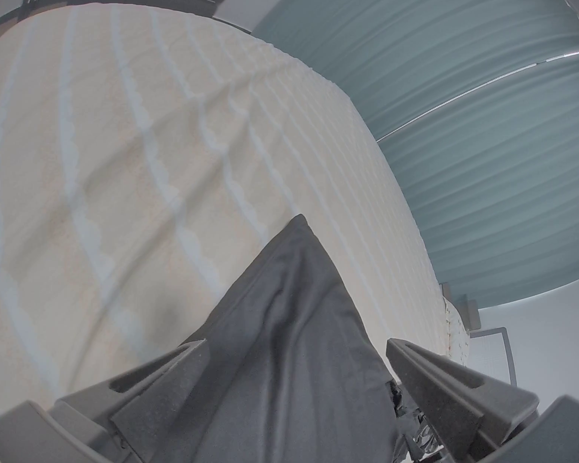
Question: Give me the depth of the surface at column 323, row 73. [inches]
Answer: ~52 in

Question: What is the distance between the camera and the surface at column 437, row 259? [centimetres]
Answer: ~134 cm

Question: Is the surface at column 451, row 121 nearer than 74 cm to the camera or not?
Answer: No

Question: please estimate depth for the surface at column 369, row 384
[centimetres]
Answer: ~23 cm

